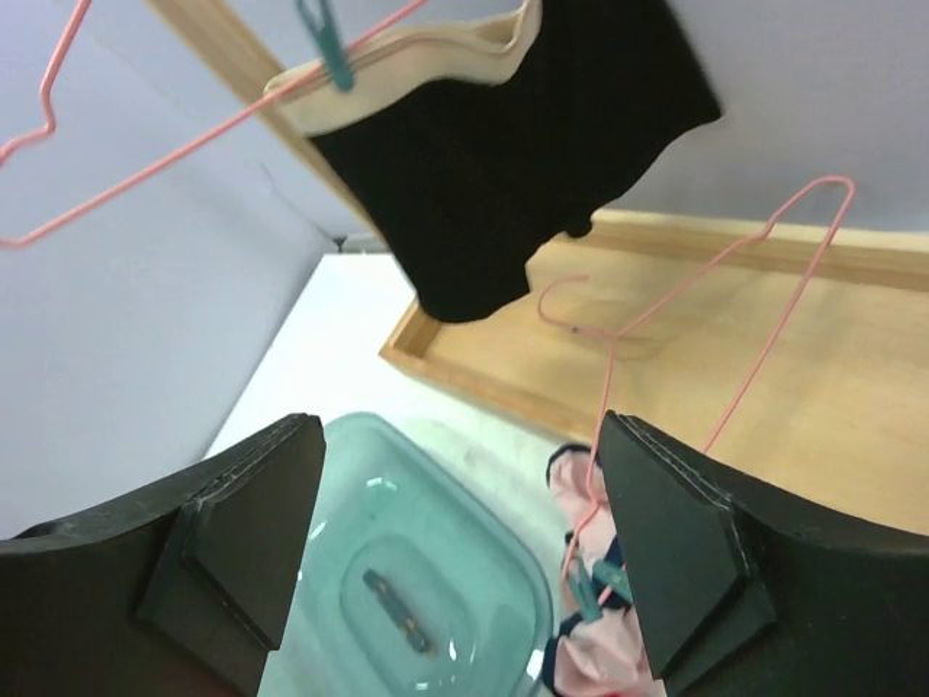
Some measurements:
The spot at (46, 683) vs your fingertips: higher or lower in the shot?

lower

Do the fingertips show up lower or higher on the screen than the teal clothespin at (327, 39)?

lower

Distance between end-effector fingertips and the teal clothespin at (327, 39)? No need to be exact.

25 cm

